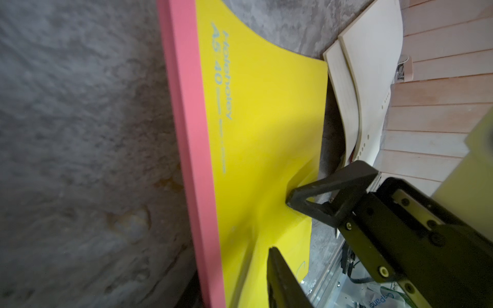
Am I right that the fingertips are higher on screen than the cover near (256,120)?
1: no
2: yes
1
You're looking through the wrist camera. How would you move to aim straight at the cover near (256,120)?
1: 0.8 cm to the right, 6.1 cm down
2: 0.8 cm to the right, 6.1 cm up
2
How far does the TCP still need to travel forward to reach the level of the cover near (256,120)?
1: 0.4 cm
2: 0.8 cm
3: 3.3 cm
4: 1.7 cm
3
